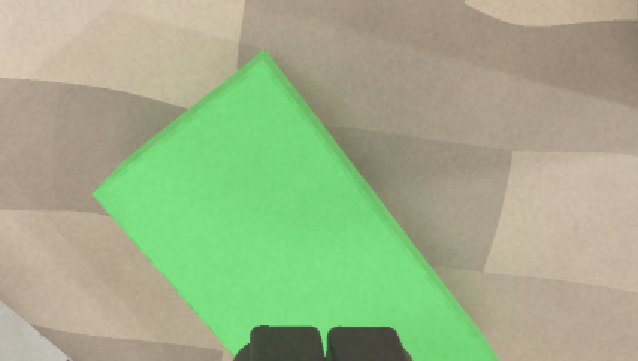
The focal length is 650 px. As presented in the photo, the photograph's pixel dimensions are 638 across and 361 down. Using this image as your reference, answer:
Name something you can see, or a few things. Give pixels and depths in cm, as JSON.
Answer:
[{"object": "block", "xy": [295, 240], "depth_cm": 13.4}]

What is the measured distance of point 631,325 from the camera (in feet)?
0.585

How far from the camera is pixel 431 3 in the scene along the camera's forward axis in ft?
0.502

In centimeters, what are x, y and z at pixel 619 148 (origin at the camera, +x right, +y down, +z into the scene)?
(7.2, -0.8, 16.5)

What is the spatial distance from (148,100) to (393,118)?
59mm

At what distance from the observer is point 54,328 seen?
0.552ft

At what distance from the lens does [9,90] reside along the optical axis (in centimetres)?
15.1

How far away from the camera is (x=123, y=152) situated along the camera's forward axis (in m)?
0.157

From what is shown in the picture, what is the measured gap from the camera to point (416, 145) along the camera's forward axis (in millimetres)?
162

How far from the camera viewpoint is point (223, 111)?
126 mm

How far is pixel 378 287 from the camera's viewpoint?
0.138 metres

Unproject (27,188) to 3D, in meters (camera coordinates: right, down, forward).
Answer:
(-0.073, 0.002, 0.158)
